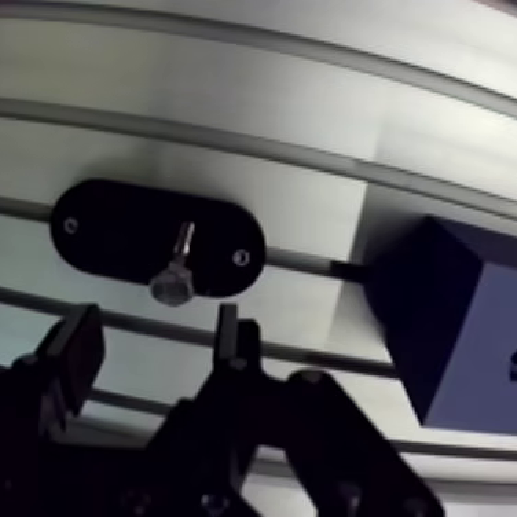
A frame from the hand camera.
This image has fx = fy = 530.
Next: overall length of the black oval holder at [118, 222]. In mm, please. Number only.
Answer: 104
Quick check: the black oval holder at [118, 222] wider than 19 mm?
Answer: yes
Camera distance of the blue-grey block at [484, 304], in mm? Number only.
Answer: 186
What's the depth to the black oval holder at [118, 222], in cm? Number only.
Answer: 23.7
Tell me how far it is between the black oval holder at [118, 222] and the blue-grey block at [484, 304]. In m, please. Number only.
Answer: 0.162
